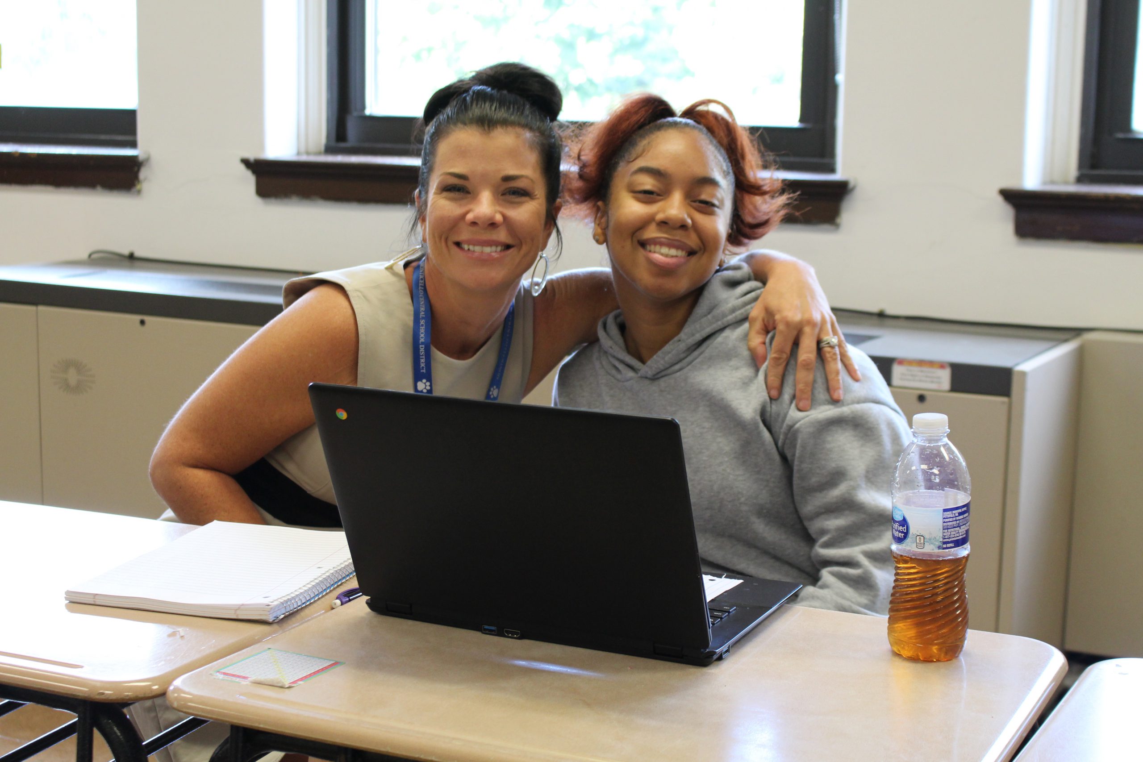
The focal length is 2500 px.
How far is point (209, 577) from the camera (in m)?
2.270
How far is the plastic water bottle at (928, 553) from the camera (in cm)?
208.8
